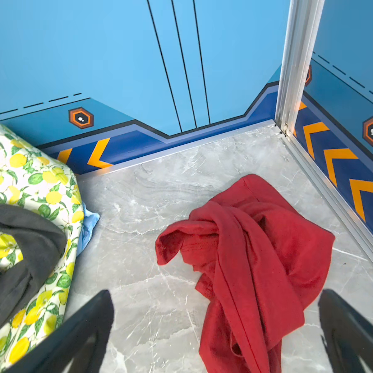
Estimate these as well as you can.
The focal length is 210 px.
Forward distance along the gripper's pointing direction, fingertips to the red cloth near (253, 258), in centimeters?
12 centimeters
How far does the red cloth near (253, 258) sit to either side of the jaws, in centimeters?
5 centimeters right
